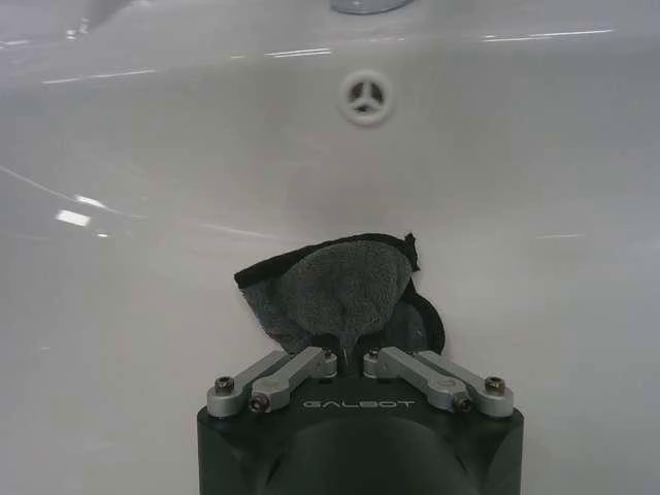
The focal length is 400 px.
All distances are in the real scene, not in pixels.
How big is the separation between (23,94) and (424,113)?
237 mm

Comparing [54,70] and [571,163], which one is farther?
[54,70]

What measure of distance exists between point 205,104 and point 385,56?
100 mm

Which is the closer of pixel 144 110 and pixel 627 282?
pixel 627 282

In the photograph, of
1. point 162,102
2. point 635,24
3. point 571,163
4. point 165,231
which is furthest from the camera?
point 165,231

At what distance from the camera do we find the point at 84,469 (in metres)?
0.23

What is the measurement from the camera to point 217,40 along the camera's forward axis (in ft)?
0.70

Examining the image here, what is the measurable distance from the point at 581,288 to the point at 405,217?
0.320 feet

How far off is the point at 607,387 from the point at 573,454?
37mm

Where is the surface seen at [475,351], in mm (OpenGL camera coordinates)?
(80, -52, -212)

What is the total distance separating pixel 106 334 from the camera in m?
0.25

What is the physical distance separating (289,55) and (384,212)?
97 millimetres

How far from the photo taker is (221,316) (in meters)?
0.24

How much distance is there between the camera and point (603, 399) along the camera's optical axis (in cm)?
19.5

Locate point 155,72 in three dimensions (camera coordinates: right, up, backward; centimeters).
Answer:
(-9.5, 10.1, -22.4)

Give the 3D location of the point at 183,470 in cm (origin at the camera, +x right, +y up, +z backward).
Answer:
(-7.8, -12.0, -22.0)

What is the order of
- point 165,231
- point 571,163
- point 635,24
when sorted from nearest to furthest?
point 635,24
point 571,163
point 165,231

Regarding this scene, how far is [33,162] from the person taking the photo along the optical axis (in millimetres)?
259

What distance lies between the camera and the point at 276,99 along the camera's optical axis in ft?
0.70

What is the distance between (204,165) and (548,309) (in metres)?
0.21

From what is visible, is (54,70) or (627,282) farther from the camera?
(54,70)

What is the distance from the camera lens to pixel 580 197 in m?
0.21

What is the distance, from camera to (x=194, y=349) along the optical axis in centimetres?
24.0
